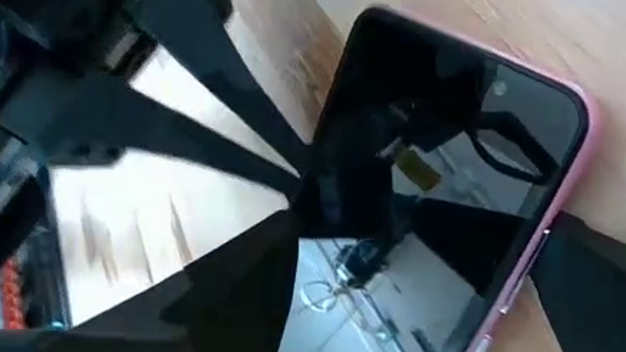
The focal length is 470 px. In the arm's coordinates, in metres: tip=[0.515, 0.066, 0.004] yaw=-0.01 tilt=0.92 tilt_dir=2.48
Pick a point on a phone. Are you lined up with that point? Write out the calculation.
Phone: at (452, 145)
Spot straight below the gripper: (443, 231)
Gap right in the image ≈ 0.004 m
Gap up in the image ≈ 0.021 m
Image right, in the arm's axes = (cos(yaw), sin(yaw)) = (cos(-0.01), sin(-0.01)) = (1.000, -0.010)
Image up, in the arm's axes = (-sin(yaw), cos(yaw)) = (0.010, 1.000)
Move = gap right × image right + gap up × image up = 0.004 × (1.000, -0.010) + 0.021 × (0.010, 1.000) = (0.004, 0.021) m
New position = tip + move = (0.515, 0.066) + (0.004, 0.021) = (0.519, 0.087) m
Length of the move = √(0.004² + 0.021²) = 0.021 m
Lined up (within 0.02 m)? 0.021 ≥ 0.02, so no
